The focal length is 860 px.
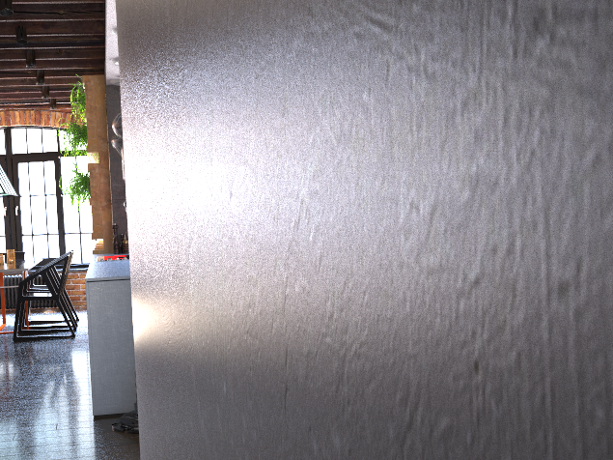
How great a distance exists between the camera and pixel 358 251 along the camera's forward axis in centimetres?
26

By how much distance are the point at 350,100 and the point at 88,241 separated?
48565 mm

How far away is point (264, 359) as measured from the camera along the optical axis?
0.42 m

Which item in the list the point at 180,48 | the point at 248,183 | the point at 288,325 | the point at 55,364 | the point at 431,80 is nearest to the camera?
the point at 431,80

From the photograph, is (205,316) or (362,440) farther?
(205,316)

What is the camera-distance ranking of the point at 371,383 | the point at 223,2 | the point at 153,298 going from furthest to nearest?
the point at 153,298 → the point at 223,2 → the point at 371,383

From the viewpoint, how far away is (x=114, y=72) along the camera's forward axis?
7.24 m

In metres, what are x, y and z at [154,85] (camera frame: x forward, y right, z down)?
(1.14, -0.20, -0.19)

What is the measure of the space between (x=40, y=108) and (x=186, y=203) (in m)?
10.8

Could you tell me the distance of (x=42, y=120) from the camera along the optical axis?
1091cm

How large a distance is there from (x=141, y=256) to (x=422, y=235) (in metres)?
1.75

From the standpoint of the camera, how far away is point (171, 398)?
1.15 meters

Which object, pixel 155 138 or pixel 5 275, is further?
pixel 5 275

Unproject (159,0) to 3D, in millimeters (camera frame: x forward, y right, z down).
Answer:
(973, -168, -262)

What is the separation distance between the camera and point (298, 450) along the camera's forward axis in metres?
0.36

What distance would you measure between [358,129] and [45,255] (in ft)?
159

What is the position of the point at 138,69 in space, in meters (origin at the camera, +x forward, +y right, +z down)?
(1.56, -0.31, -0.30)

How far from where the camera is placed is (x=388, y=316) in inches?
9.2

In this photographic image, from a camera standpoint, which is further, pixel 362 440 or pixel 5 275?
pixel 5 275

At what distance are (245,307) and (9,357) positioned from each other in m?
7.42

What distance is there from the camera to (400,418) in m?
0.23

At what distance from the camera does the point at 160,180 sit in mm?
1125

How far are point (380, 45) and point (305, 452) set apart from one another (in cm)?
18
